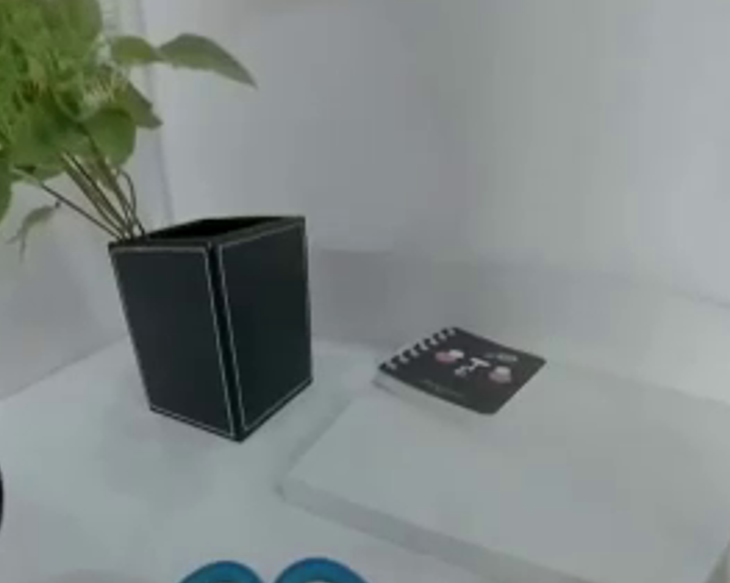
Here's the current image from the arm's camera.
### What is the true 3D distance from the desk at (x=68, y=470) to the square black vase at (x=215, y=323)? Tell me briefly.
Looks like 134 millimeters.

### Is the flat white board at (x=595, y=481) further away from the camera than point (x=609, y=437)? Yes or no?
No

### camera to the desk at (x=68, y=470) distance pls
Tell me briefly.
Approximately 194 millimeters.

### Please tell me the depth of the small black booklet at (x=459, y=370) as seen from the camera. Tell me briefly.
Estimated at 277 millimeters.

### distance from camera to the square black vase at (x=215, y=323)? Tell me briefly.
The square black vase at (x=215, y=323) sits about 208 millimeters away.

### distance from the flat white board at (x=595, y=481) to the small black booklet at (x=459, y=370)? Tell me briefly.
approx 112 millimeters

### How far from the camera would you say point (x=595, y=523) is? Tell me briefly.
I'd say 160 millimeters.

